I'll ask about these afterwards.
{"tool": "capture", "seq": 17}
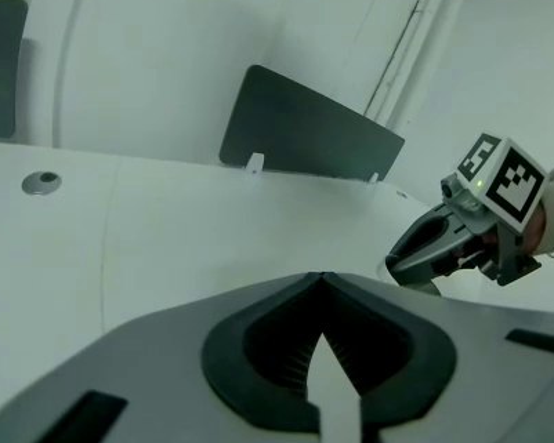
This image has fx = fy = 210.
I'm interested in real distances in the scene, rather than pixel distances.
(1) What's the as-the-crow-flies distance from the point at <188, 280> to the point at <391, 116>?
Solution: 100.2 cm
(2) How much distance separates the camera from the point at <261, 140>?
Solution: 49.3 cm
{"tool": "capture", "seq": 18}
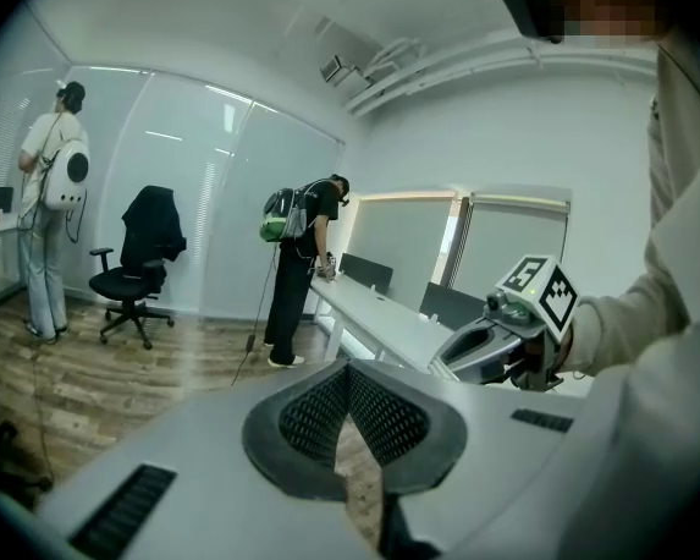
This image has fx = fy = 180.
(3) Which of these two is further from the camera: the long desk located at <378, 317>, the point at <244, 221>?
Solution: The point at <244, 221>
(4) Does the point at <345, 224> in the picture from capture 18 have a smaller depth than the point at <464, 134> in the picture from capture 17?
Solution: Nope
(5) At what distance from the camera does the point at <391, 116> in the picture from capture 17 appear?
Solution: 79.3 cm
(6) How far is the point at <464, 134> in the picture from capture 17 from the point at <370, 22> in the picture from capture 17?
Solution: 67.6 cm
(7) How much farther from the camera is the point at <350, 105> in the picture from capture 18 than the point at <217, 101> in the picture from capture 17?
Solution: 120.1 cm
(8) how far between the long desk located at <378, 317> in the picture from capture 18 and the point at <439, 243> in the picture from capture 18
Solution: 85.5 cm
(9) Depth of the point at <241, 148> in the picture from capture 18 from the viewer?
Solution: 138.6 cm
